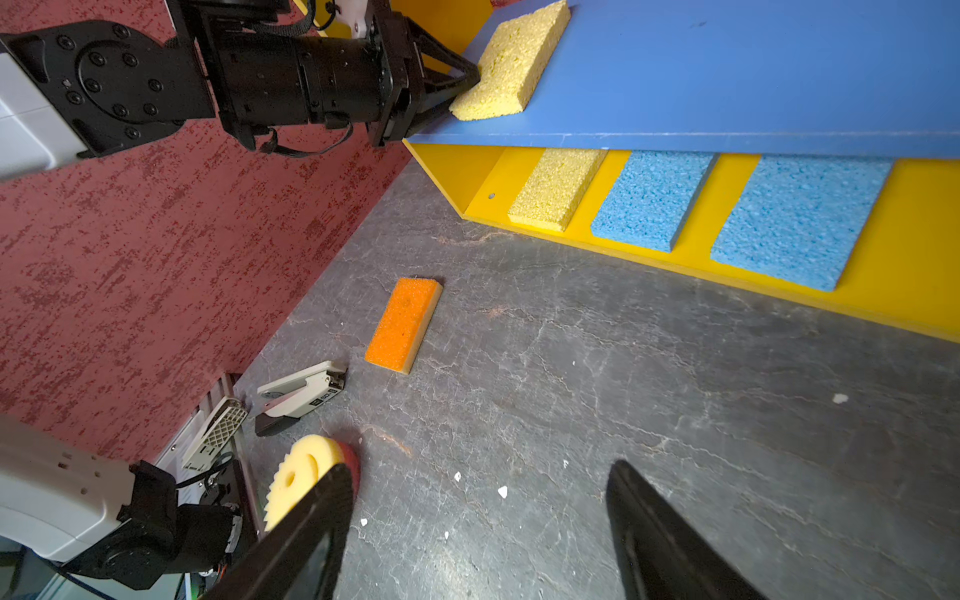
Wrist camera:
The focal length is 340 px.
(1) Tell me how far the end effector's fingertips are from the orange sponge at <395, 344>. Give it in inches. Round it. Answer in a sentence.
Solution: From the end effector fingertips to the orange sponge at <395, 344> it is 13 inches.
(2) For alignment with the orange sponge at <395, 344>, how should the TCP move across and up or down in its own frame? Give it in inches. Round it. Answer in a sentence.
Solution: Aligning the claw with the orange sponge at <395, 344> in the gripper's own frame takes 4 inches left and 6 inches down.
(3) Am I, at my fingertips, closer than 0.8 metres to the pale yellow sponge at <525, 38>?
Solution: yep
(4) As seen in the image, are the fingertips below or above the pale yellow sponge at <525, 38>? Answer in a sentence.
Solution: The fingertips appear below the pale yellow sponge at <525, 38> in the image.
